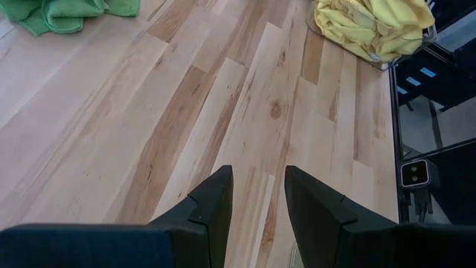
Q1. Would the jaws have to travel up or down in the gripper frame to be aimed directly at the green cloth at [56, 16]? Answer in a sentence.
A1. Shift up.

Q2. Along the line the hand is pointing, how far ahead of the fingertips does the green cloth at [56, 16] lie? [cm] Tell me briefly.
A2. 24.9 centimetres or so.

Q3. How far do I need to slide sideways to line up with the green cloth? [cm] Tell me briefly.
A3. About 25.0 centimetres left, I think.

